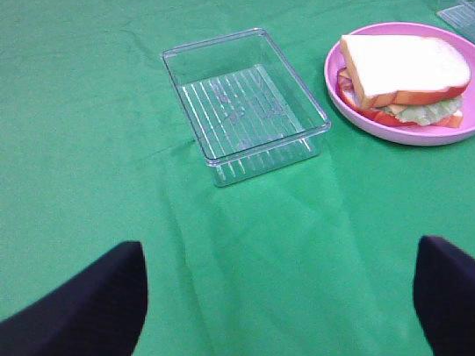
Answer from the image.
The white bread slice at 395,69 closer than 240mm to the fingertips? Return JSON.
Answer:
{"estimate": false}
